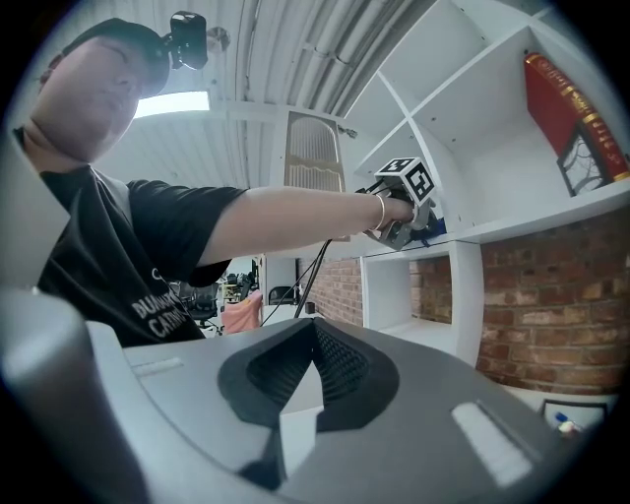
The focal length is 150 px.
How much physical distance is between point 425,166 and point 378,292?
1.263ft

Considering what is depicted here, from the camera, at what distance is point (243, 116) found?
1.097 metres

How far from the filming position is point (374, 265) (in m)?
0.470

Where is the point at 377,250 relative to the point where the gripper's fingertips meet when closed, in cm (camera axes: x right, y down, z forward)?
(18.9, -4.8, 31.2)

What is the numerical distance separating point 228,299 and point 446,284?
3.775 meters

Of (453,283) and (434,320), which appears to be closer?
(453,283)

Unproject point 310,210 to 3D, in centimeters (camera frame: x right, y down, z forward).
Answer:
(-0.7, -5.6, 21.3)

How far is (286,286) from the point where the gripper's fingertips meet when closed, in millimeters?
2456

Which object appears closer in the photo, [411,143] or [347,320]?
[411,143]

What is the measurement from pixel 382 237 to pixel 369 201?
0.074 m

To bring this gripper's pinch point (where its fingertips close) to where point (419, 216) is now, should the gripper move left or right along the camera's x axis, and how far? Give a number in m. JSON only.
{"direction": "right", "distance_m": 0.186}

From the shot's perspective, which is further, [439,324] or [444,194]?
[439,324]

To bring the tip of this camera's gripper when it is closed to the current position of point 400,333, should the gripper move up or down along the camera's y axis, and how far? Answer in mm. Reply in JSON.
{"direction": "down", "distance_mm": 210}

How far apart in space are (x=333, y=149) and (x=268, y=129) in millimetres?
1600

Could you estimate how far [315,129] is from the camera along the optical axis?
51.3 centimetres

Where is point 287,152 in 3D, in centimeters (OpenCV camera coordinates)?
(-9.5, -33.3, 45.6)

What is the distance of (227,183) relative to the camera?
2.588m

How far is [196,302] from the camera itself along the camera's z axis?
2478 mm

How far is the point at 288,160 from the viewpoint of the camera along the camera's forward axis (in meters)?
0.451

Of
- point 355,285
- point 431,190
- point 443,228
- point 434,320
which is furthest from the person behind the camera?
point 355,285

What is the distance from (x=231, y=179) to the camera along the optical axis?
2.476 m

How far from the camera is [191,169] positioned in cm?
200.2

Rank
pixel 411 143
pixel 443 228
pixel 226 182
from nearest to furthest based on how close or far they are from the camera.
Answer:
pixel 443 228 < pixel 411 143 < pixel 226 182

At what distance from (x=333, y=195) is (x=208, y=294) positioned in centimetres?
346.1

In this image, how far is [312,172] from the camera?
18.62 inches

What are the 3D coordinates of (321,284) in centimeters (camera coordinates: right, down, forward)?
(6.5, 40.3, 163.0)

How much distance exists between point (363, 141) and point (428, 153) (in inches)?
17.53
